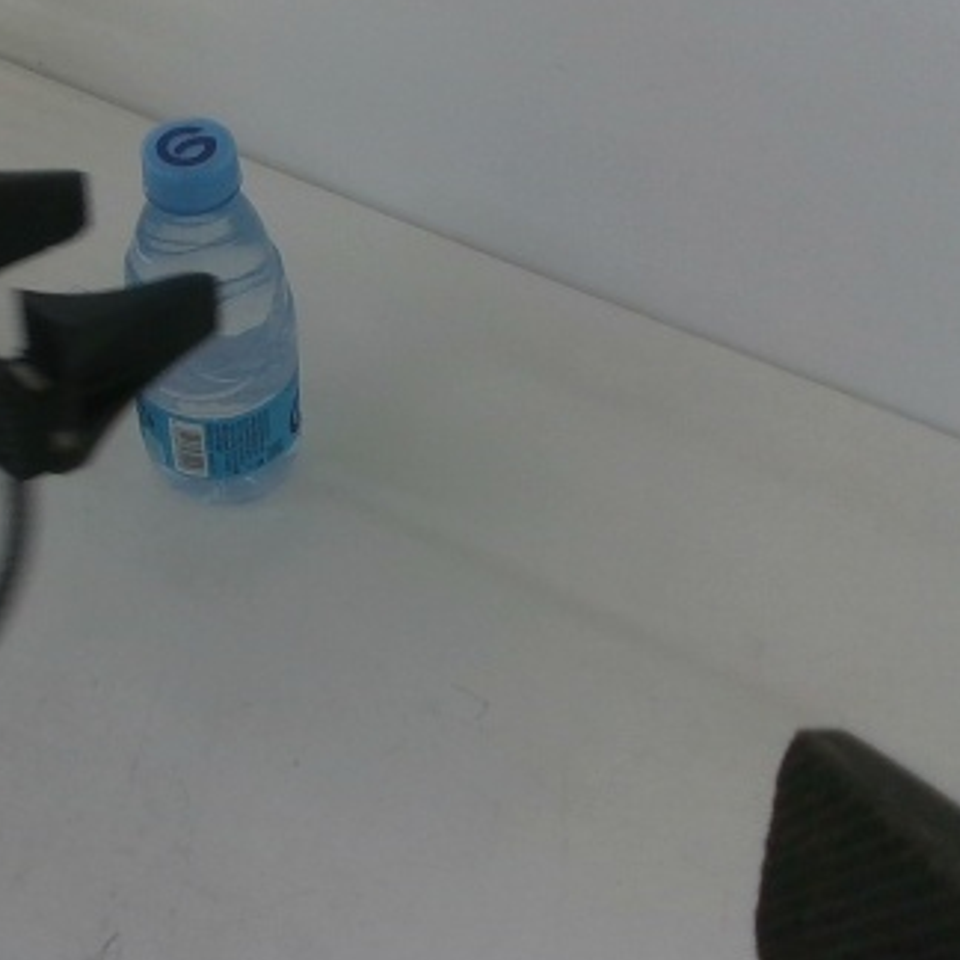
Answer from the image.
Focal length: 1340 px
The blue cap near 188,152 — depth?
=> about 45.2 cm
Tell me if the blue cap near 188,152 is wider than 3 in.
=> no
